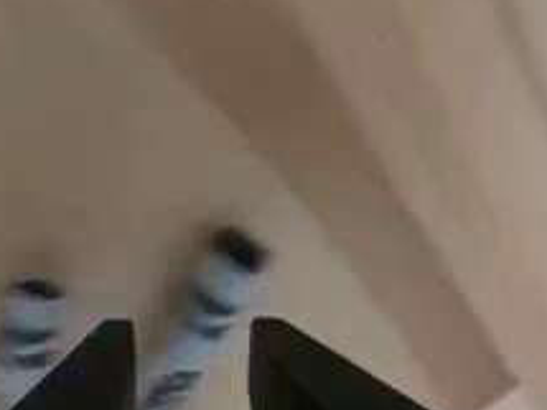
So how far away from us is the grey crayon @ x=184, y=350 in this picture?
12.9 centimeters

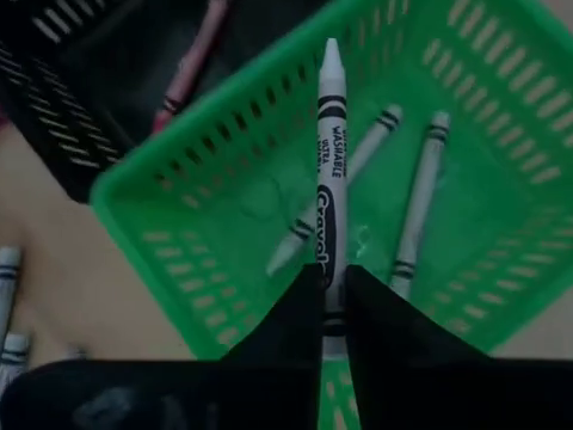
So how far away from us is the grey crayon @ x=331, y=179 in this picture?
10.5 centimeters

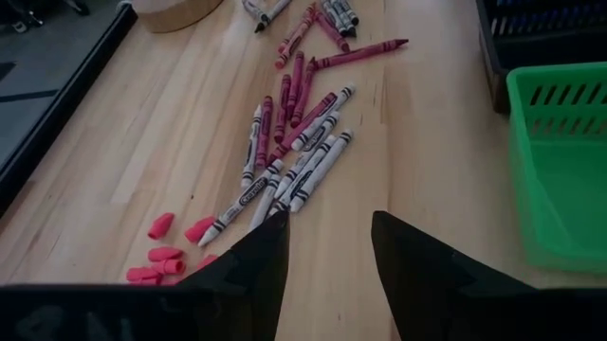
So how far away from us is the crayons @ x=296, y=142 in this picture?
25.8 centimeters

